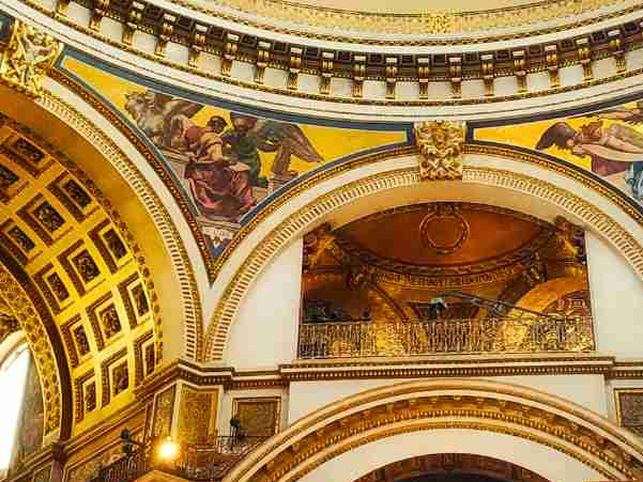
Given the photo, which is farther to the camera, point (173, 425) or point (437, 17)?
point (437, 17)

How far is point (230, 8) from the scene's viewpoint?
22.6 m

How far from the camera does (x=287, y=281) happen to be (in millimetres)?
21032

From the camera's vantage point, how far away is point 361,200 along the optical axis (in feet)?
71.5

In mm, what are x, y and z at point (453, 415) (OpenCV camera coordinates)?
(1959, 2595, 19200)

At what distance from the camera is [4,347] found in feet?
86.7

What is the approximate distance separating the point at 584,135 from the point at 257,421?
722 centimetres

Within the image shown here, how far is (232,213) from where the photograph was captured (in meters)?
21.4

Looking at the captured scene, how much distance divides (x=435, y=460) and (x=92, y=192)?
709 centimetres

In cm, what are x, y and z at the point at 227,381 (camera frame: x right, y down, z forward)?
(-144, 215, 2006)

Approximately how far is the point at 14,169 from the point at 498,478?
9.38 m

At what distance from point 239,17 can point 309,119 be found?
2168 mm

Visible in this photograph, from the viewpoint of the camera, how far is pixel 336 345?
21078 mm

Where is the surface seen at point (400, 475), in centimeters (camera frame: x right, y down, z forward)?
(118, 348, 1925)

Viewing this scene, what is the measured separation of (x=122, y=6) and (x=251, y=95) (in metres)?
2.57

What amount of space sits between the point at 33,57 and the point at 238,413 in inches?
248

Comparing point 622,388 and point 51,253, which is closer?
point 622,388

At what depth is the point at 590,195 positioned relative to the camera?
21.1m

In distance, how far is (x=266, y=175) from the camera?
21751 millimetres

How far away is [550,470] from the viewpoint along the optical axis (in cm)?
1869

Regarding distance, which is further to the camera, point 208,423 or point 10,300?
point 10,300
